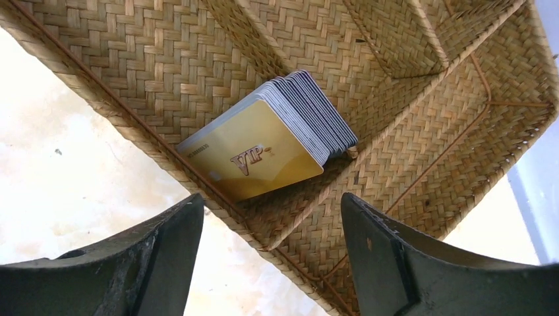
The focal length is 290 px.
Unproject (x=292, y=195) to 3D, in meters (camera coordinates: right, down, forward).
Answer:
(0.008, 0.023, 0.187)

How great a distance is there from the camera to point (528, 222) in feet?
1.127

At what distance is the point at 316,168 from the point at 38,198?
174 millimetres

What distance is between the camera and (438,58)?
0.186 m

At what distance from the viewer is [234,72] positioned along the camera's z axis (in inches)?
7.74

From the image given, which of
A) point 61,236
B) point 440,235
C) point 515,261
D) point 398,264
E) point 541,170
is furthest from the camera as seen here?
point 515,261

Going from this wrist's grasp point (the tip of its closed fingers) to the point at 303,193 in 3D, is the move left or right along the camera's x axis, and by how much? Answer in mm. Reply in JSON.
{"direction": "right", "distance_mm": 19}

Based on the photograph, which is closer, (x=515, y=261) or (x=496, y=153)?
(x=496, y=153)

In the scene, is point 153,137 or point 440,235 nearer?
point 153,137

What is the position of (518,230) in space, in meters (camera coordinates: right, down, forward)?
(0.290, 0.085, 0.342)

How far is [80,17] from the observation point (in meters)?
0.163

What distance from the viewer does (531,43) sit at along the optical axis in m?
0.233

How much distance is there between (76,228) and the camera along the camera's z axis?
7.37 inches

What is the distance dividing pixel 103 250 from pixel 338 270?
215 mm

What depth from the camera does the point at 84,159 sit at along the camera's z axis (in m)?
0.181

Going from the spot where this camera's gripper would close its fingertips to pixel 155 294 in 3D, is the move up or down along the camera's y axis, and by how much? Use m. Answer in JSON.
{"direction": "down", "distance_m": 0.022}

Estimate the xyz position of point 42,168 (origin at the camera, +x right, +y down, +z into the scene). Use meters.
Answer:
(-0.147, 0.005, 0.174)

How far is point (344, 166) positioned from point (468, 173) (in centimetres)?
13.4

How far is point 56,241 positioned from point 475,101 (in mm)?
368

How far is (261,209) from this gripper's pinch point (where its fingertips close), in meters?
0.050

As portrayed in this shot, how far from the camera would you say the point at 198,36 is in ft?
0.605

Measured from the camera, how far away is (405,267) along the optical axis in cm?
7.6

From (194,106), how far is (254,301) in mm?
169

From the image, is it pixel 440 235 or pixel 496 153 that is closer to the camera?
pixel 440 235

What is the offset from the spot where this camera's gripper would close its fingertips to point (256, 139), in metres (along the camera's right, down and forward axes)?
(-0.009, -0.032, 0.013)

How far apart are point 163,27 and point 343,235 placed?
8.35 inches

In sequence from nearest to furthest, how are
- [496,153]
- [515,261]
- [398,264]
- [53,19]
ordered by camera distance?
[398,264], [53,19], [496,153], [515,261]
